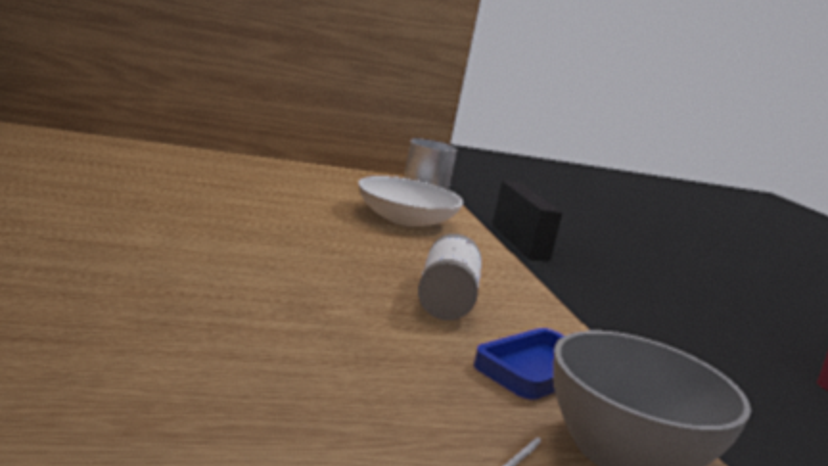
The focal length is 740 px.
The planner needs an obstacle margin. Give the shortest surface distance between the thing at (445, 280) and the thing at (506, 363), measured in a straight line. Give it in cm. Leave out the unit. 6
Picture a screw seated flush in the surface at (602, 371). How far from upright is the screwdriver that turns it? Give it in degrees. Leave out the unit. 66
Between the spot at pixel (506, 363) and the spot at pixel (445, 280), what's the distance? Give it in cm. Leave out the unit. 12
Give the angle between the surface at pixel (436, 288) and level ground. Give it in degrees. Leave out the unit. 90
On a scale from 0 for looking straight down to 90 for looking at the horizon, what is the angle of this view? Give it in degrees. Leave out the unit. 73
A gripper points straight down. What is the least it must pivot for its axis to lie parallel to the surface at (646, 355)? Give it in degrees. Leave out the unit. 11
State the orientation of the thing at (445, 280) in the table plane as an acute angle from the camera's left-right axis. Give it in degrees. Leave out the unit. 83
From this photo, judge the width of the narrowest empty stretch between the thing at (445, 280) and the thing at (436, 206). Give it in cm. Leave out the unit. 12
